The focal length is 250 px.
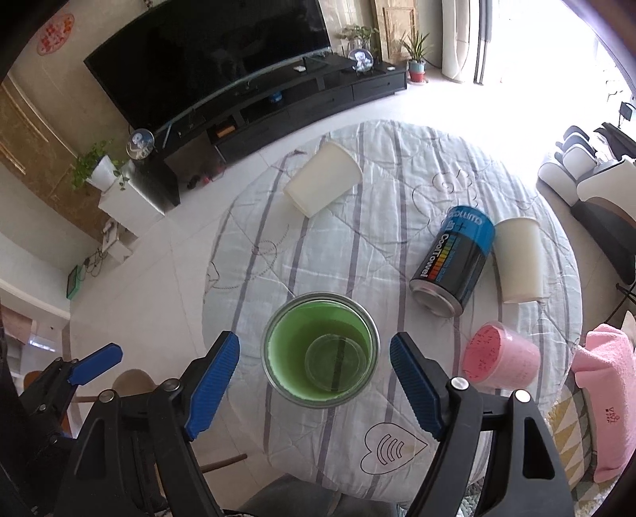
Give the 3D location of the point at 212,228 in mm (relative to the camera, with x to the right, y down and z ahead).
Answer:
(-589, -257, 1338)

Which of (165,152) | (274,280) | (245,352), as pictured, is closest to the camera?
(245,352)

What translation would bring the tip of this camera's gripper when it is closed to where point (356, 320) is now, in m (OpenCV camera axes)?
(0.025, -0.007, 0.018)

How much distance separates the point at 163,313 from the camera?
118.7cm

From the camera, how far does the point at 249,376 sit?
263 millimetres

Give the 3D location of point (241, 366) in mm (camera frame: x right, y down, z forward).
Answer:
(-85, 111, 270)

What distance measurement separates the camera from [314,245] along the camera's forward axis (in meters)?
0.311

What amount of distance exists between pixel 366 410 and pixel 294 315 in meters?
0.151

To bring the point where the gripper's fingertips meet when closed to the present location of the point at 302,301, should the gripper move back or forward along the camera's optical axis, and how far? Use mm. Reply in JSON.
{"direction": "forward", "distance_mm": 19}

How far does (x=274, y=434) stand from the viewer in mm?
231

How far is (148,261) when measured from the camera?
1373 millimetres

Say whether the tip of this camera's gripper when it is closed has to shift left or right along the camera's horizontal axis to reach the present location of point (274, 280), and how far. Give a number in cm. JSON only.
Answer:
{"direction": "left", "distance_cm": 5.0}

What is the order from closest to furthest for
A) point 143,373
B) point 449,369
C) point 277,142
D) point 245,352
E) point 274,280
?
point 449,369
point 245,352
point 274,280
point 143,373
point 277,142

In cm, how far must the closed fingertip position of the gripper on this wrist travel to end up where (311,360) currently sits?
13.9

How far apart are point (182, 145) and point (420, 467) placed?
1694mm

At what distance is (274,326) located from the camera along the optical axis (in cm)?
14.4

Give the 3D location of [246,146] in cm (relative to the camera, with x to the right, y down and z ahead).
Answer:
(-44.7, -84.4, 144.4)

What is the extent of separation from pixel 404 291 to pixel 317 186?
163 mm

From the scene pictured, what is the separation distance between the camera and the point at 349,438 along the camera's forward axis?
214 millimetres

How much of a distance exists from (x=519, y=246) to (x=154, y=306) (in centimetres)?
156.8

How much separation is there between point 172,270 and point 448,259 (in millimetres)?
1449

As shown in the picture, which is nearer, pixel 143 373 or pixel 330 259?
pixel 330 259

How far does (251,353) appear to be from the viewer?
0.273 meters

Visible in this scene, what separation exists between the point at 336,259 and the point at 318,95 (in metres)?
1.567

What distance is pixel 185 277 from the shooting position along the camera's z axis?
124.5cm

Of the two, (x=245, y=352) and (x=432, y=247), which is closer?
(x=432, y=247)

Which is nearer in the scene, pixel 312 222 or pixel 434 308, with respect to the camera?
pixel 434 308
